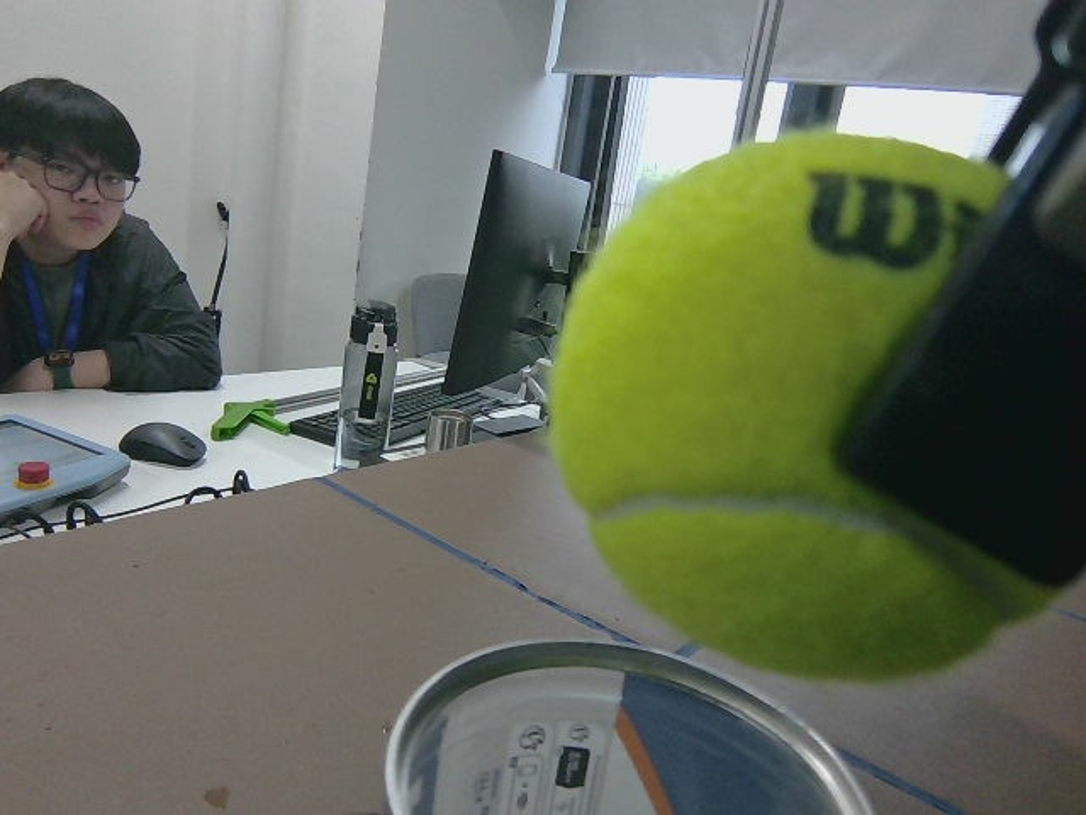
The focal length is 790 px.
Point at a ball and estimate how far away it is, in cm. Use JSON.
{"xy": [737, 318], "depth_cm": 8.2}
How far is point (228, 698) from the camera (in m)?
0.44
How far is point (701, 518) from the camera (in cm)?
9.0
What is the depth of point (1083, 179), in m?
0.07
